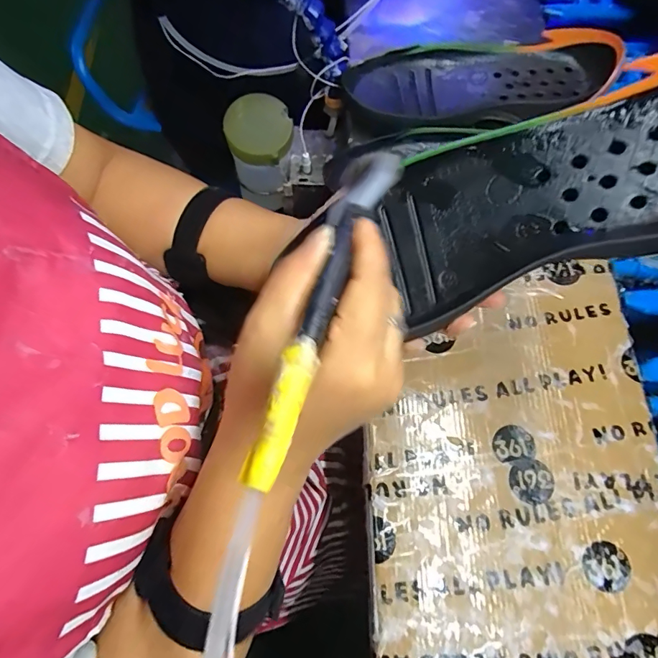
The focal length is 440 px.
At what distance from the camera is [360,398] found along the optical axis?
170mm

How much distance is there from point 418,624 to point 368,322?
263 mm

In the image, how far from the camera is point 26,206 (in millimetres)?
199

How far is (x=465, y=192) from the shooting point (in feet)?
0.87

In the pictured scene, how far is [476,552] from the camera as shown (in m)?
0.33

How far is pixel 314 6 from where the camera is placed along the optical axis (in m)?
0.40

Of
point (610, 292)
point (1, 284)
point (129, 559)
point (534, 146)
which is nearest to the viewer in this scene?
point (1, 284)

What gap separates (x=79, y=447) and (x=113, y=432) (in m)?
0.02

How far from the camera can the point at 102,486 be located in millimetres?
188

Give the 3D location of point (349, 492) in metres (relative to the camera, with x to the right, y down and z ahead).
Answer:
(0.024, 0.189, 0.514)

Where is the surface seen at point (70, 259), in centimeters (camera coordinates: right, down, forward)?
(-12.1, -3.2, 20.8)

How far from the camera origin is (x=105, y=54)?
0.77 metres

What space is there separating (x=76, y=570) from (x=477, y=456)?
0.28m

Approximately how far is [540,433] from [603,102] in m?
0.24

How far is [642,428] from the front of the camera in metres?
0.36

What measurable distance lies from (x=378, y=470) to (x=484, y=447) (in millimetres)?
88

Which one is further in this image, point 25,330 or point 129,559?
point 129,559

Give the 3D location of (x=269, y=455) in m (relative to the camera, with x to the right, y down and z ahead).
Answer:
(-0.019, 0.040, 0.142)

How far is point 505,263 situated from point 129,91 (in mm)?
799

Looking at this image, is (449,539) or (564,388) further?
(564,388)

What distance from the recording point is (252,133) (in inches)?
18.58

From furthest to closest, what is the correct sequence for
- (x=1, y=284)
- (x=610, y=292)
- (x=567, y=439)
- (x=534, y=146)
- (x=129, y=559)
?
(x=610, y=292), (x=567, y=439), (x=534, y=146), (x=129, y=559), (x=1, y=284)

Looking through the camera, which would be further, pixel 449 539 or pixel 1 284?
pixel 449 539
